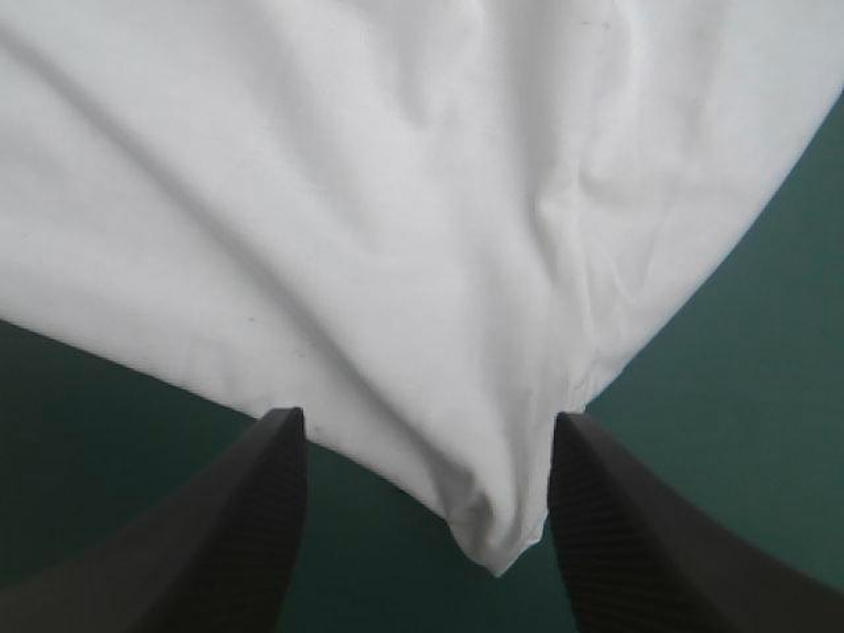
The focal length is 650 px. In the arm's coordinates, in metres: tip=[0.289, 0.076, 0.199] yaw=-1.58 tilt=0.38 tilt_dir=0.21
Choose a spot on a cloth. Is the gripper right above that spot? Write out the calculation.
Cloth: pixel (412, 220)
Where the gripper would land: (450, 380)
Gap right in the picture ~ -0.016 m
Gap up in the picture ~ 0.057 m
Picture right, in the arm's axes = (cos(yaw), sin(yaw)) = (cos(-1.58), sin(-1.58)) = (-0.009, -1.000)
Picture up, in the arm's axes = (-sin(yaw), cos(yaw)) = (1.000, -0.009)
Move = gap right * picture right + gap up * picture up = -0.016 * (-0.009, -1.000) + 0.057 * (1.000, -0.009) = (0.057, 0.015) m
Target = tip + move = (0.289, 0.076) + (0.057, 0.015) = (0.346, 0.091) m
Length of the move = sqrt(0.057**2 + 0.015**2) = 0.059 m
Lined up (within 0.02 m)? 0.059 >= 0.02, so no
